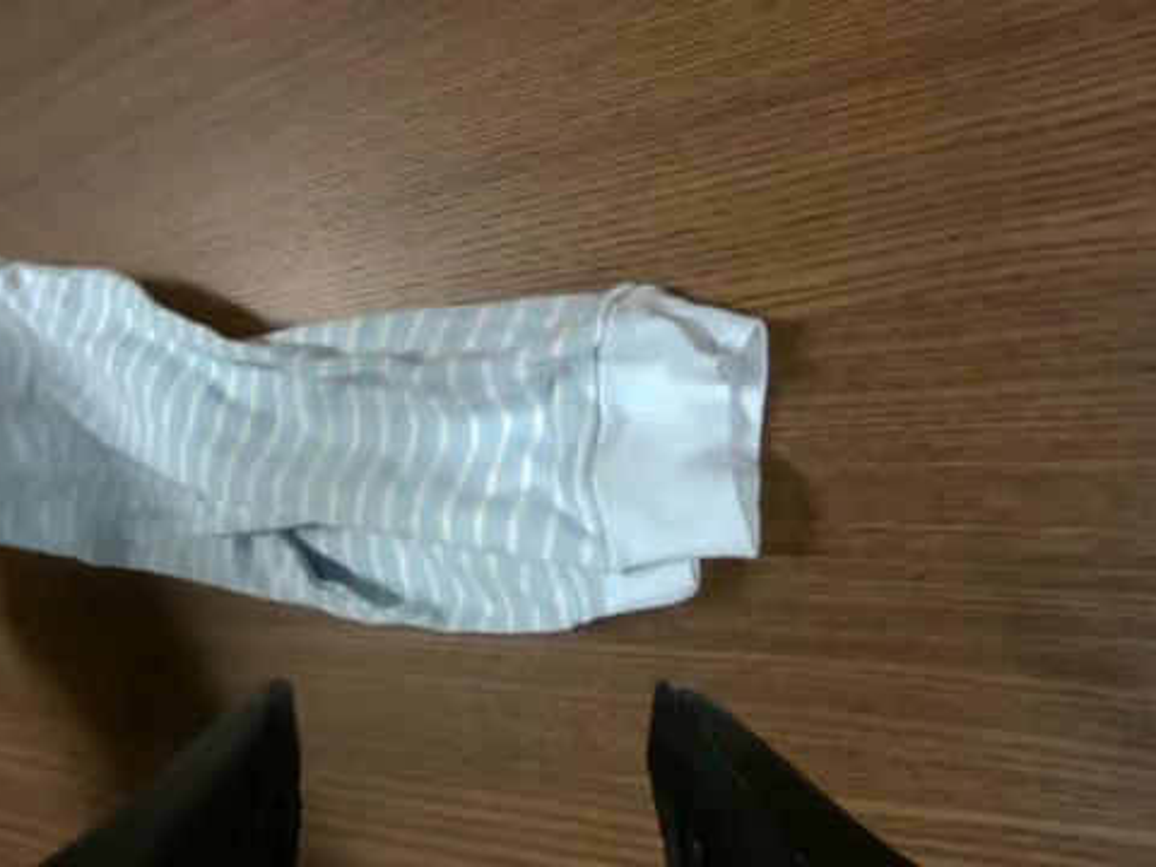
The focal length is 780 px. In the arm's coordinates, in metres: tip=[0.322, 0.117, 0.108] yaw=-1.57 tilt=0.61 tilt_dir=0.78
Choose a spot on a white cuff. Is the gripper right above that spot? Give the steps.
White cuff: pixel (680, 458)
Spot straight below the gripper: (693, 569)
Gap right in the image ≈ -0.003 m
Gap up in the image ≈ 0.028 m
Image right, in the arm's axes = (cos(yaw), sin(yaw)) = (cos(-1.57), sin(-1.57)) = (0.001, -1.000)
Image up, in the arm's axes = (-sin(yaw), cos(yaw)) = (1.000, 0.001)
Move = gap right · image right + gap up · image up = -0.003 · (0.001, -1.000) + 0.028 · (1.000, 0.001) = (0.028, 0.003) m
New position = tip + move = (0.322, 0.117) + (0.028, 0.003) = (0.350, 0.120) m
Distance to move = √(0.028² + 0.003²) = 0.028 m
Lined up (within 0.02 m)? 0.028 ≥ 0.02, so no
